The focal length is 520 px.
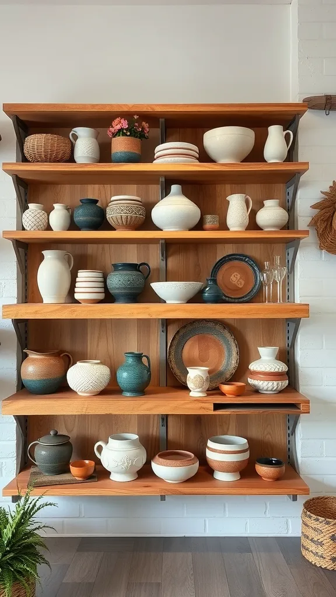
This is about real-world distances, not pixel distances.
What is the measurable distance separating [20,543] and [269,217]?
163 centimetres

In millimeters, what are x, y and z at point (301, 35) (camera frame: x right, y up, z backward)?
(607, 1197, -2359)

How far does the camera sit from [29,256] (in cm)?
249

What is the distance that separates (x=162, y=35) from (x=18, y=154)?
2.91 ft

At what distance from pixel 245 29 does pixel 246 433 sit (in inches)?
75.5

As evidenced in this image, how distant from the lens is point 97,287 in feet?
7.55

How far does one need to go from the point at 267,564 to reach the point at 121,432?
0.86 meters

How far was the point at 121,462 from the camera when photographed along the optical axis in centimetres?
219

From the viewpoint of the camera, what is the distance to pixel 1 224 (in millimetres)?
2439

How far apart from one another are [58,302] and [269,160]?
1.13 metres

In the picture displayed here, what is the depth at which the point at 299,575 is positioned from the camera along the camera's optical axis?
6.89 ft

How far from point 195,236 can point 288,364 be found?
78 centimetres

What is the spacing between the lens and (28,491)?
2033mm

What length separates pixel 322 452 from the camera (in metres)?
2.37

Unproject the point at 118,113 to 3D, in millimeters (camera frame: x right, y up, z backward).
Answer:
(-215, 807, -2264)

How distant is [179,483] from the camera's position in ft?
7.27

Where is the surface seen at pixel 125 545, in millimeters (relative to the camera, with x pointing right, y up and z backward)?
(-196, -1130, -2365)

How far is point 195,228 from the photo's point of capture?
2.47 meters
